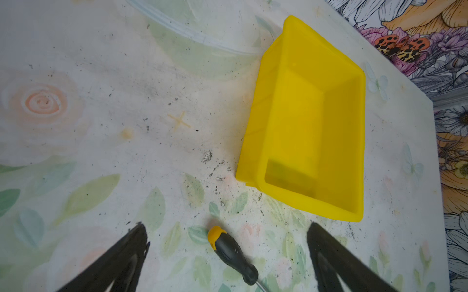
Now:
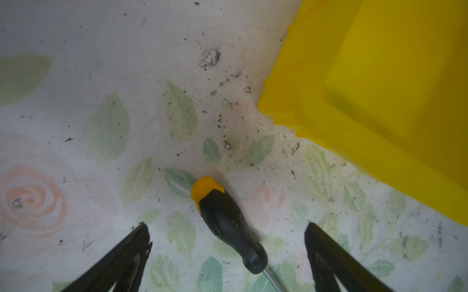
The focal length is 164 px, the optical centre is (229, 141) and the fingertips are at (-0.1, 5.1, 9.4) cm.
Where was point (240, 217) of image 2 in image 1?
[238, 247]
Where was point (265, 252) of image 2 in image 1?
[255, 268]
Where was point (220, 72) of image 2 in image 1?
[213, 163]
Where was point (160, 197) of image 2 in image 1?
[186, 248]
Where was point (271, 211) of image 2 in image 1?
[254, 240]
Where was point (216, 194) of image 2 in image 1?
[223, 235]
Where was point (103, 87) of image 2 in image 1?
[150, 185]
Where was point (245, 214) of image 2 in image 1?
[239, 245]
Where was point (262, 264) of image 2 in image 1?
[255, 276]
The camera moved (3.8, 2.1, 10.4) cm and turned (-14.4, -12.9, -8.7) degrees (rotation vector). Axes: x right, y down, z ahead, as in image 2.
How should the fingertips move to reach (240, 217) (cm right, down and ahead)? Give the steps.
Same point in image 1: (238, 247)
Lens distortion: small, but non-square pixels can throw off triangulation
Depth ≈ 12.3 cm
Right of the camera ≈ 0.8 cm
Down from the camera ≈ 5.3 cm
Offset = (right, down, depth) - fingertips = (0.8, 5.3, 12.3) - (-0.1, 5.1, 9.4) = (0.9, 0.2, 2.9) cm
Between the fingers? no
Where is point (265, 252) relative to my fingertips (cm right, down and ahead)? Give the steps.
Same point in image 1: (255, 268)
Lens distortion: small, but non-square pixels can throw off triangulation
Depth ≈ 13.8 cm
Right of the camera ≈ 3.0 cm
Down from the camera ≈ 8.8 cm
Offset = (right, down, depth) - fingertips = (3.0, 8.8, 13.8) - (-0.1, 5.1, 9.4) = (3.1, 3.7, 4.4) cm
Between the fingers? no
